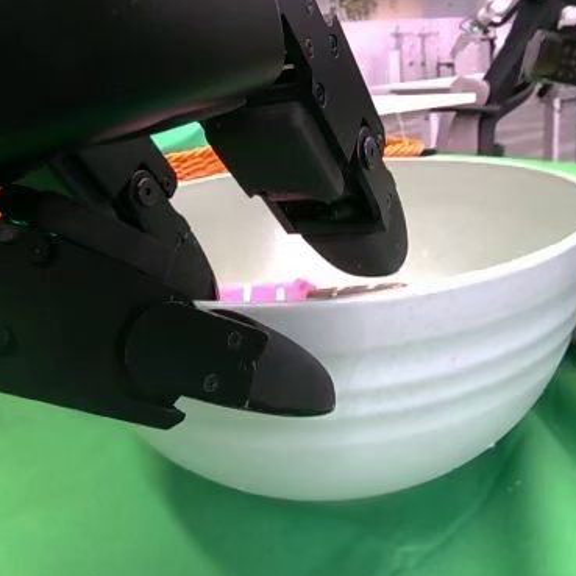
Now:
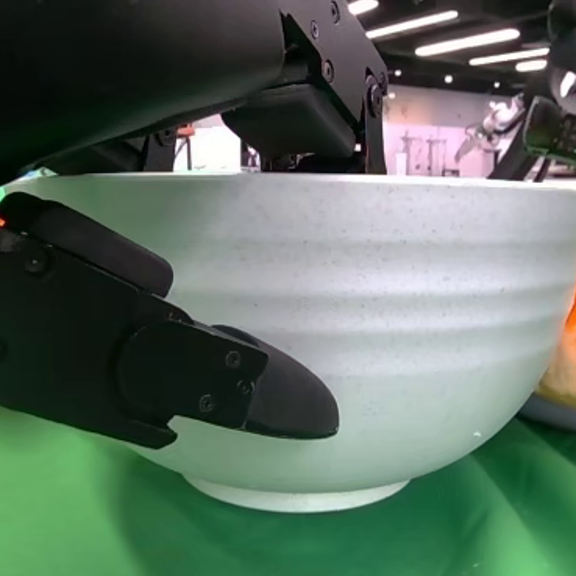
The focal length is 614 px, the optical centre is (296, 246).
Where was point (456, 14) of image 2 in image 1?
out of view
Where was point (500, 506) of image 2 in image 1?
[535, 427]
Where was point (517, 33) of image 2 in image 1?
out of view
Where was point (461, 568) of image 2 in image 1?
[505, 484]
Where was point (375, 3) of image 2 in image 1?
out of view
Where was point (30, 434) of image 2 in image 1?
hidden
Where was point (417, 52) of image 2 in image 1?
out of view
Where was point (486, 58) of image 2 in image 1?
out of view
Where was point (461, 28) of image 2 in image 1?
out of view
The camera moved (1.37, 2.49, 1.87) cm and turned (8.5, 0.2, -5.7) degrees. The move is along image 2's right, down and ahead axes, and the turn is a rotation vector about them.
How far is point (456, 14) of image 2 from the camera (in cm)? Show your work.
Match in image 1: out of view, so can't triangulate
Depth by eye ~ 647.2 cm
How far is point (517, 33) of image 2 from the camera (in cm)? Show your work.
Match in image 1: out of view, so can't triangulate
Depth by eye ~ 654.0 cm
